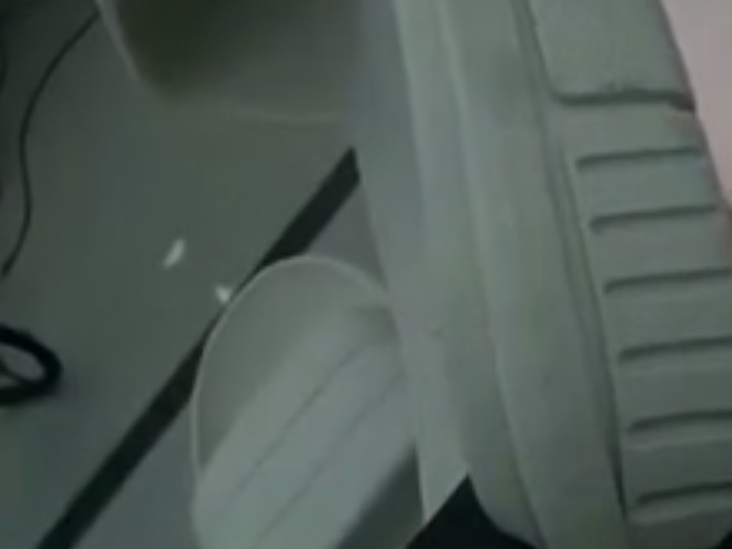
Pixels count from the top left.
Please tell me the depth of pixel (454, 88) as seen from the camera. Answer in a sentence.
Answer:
That's 8.8 centimeters.
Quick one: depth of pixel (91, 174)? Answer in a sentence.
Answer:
It's 228.3 centimeters away.
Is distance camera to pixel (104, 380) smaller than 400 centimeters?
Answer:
yes
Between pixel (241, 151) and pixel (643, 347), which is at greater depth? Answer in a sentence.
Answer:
Pixel (241, 151) is further away.
